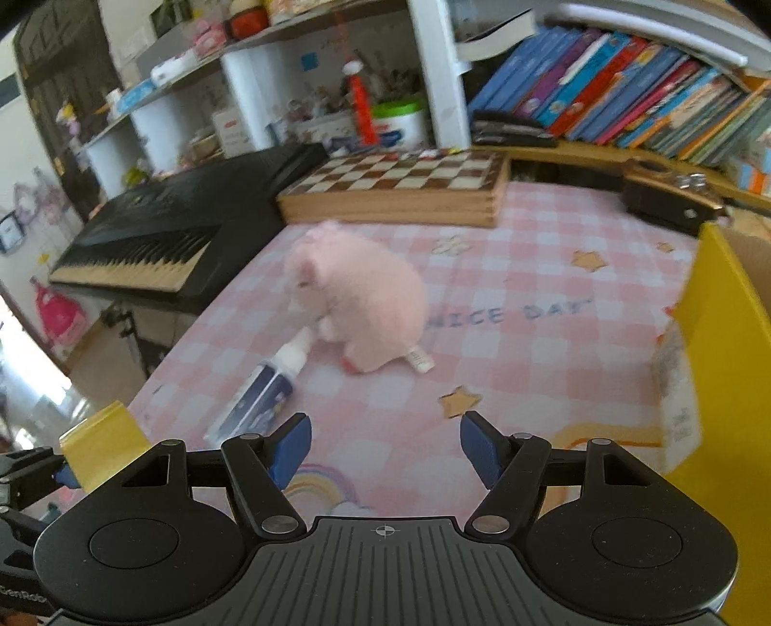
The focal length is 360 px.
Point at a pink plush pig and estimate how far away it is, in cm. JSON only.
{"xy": [359, 299], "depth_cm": 22.3}
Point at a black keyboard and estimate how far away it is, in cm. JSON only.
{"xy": [174, 222], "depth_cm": 53.5}
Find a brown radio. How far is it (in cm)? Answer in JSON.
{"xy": [670, 200], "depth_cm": 29.4}
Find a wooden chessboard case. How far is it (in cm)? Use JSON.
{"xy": [400, 186], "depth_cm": 38.3}
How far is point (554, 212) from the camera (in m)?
0.378
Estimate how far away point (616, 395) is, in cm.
20.4
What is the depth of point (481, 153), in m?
0.422
